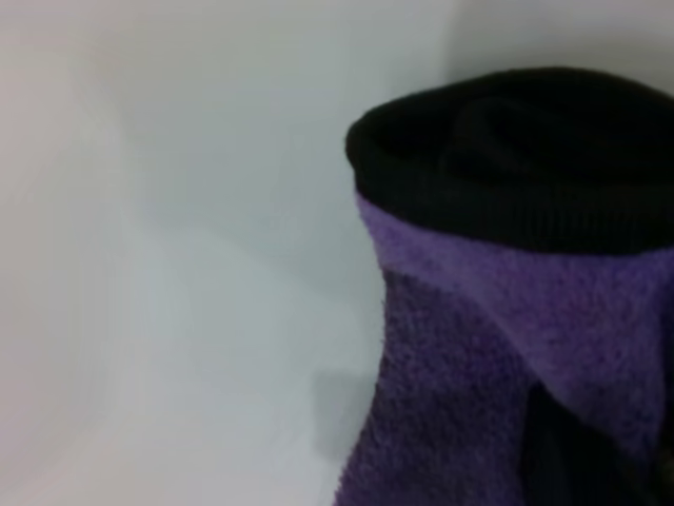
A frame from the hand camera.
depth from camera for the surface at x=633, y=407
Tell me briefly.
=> The surface at x=633, y=407 sits about 0.103 meters away.
